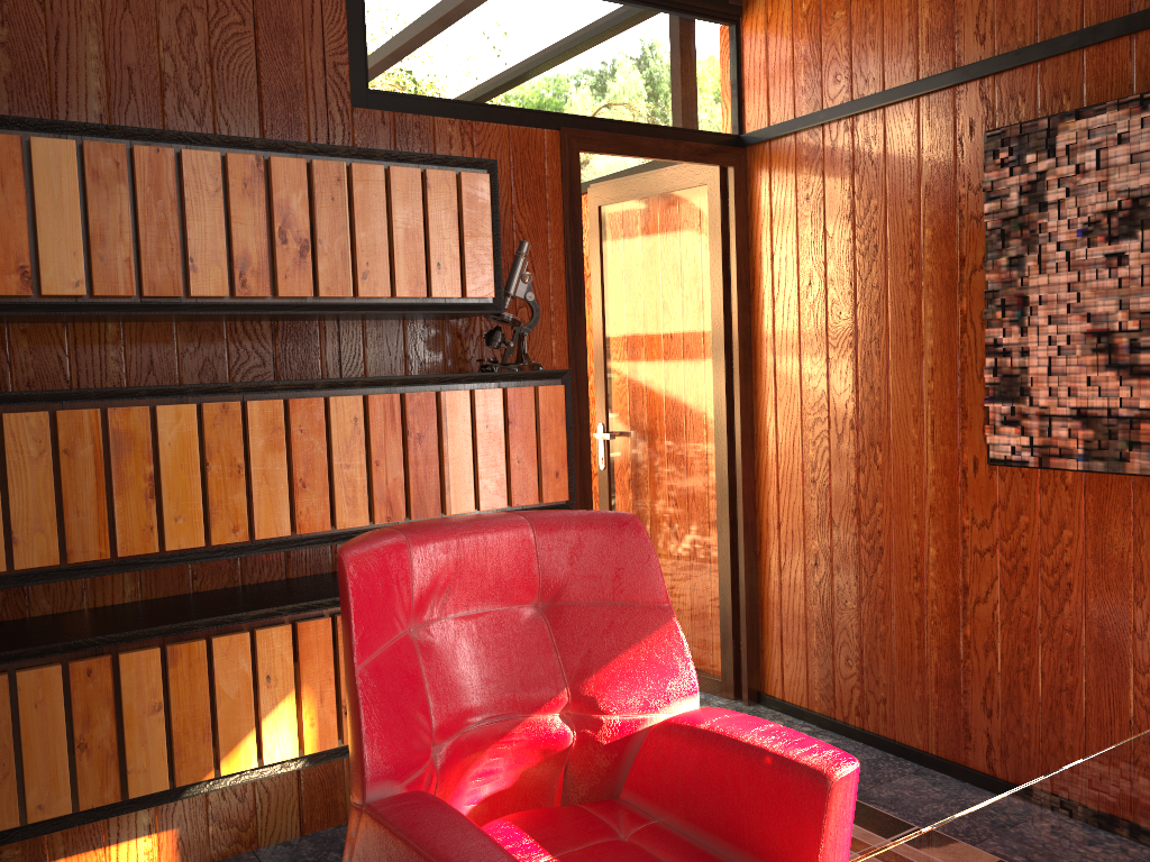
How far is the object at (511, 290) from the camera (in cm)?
268.7
